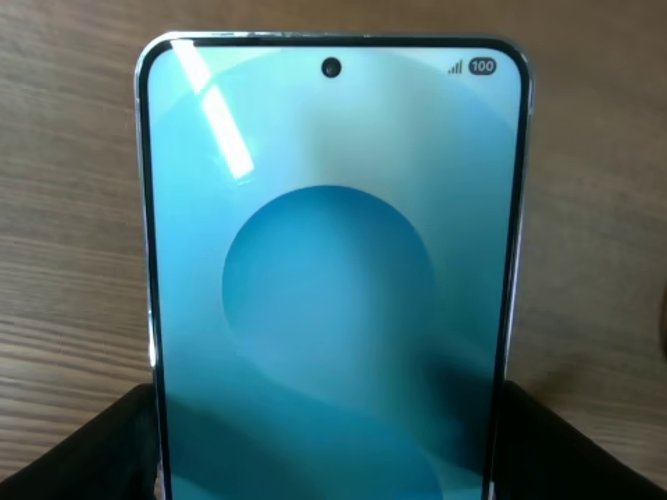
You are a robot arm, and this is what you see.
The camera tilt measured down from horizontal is 71 deg.
